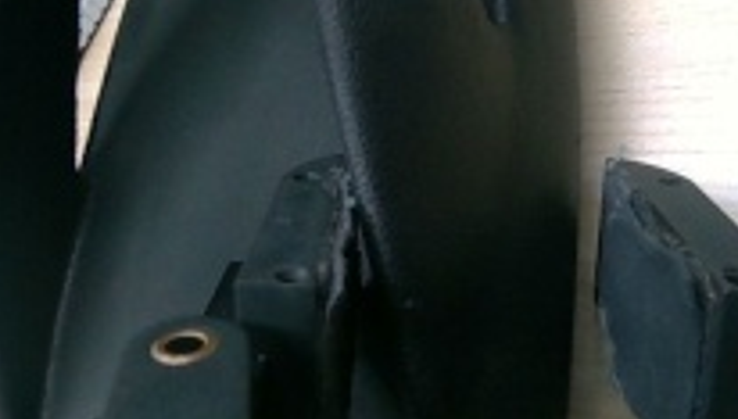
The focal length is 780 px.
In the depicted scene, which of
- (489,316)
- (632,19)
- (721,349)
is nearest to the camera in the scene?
(721,349)

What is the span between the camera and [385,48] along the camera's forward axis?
0.277 feet

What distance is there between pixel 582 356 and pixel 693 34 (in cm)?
6.1

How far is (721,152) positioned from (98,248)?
0.135m

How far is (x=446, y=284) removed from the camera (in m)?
0.084

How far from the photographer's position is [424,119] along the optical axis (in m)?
0.086

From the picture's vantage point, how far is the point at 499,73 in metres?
0.095

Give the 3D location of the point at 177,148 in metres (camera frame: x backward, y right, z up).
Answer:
(-0.180, -0.043, 0.014)

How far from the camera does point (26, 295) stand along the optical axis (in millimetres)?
177

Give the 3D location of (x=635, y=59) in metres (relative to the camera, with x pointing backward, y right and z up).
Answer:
(-0.127, 0.045, 0.025)

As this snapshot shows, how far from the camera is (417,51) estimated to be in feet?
0.285

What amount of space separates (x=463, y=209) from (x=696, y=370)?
0.030m

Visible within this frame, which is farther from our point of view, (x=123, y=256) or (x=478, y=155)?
(x=123, y=256)

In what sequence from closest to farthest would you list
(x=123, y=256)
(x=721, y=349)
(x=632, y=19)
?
1. (x=721, y=349)
2. (x=632, y=19)
3. (x=123, y=256)

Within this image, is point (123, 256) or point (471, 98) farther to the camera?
point (123, 256)

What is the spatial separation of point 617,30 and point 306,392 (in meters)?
0.091

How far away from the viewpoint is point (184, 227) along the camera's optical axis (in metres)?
0.168

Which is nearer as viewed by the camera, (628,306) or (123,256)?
(628,306)

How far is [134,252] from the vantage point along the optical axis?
0.174 meters

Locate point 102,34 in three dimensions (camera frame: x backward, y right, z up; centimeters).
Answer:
(-25.1, -8.5, 5.6)

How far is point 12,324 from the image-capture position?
0.174m

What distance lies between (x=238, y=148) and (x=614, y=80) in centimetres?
8.0
